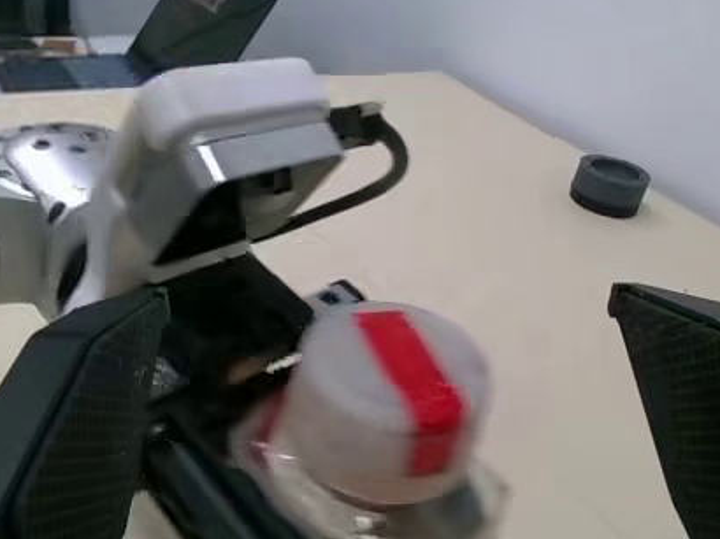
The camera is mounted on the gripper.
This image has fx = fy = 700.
**Camera distance of the white cap?**
12.0 cm

**With the gripper opened to 5 cm, will the white cap fit between the fingers?**
yes

**Roughly how far is the bottle at (x=362, y=450) from the white cap at (x=383, y=415) in the actual scene?**
0.8 cm

